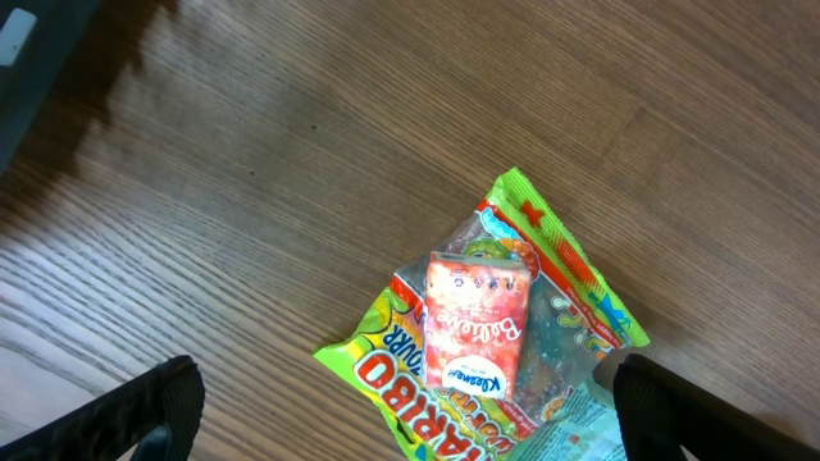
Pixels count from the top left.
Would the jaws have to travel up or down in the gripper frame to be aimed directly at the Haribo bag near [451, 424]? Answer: down
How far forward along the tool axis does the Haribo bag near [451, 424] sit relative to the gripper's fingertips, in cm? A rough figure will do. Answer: 10
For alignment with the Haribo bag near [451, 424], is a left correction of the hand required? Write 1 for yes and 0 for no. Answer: 0
